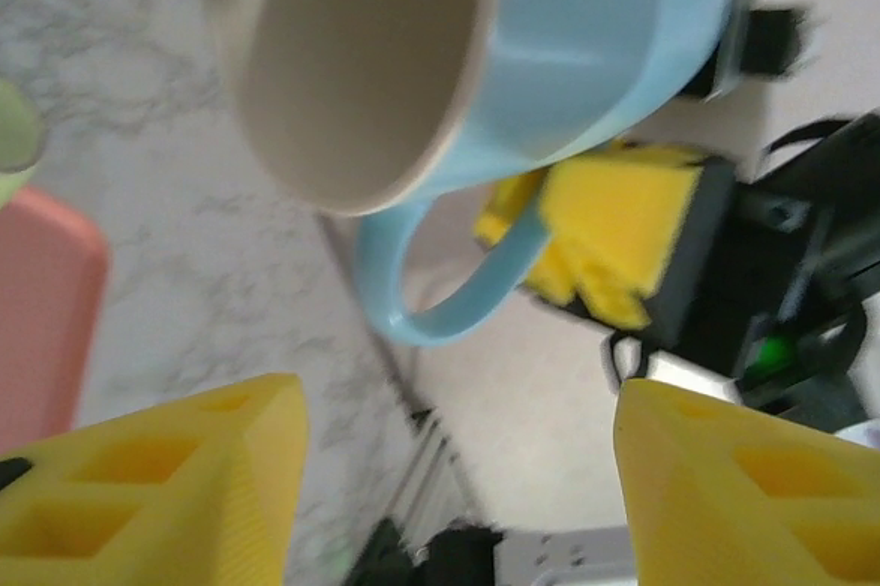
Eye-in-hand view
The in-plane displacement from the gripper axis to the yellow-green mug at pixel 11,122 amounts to 22.2 cm to the left and 2.4 cm down.
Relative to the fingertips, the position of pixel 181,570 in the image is lower.
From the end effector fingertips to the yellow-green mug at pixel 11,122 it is 29.9 cm.
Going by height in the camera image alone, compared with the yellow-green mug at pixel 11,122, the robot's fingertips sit lower.
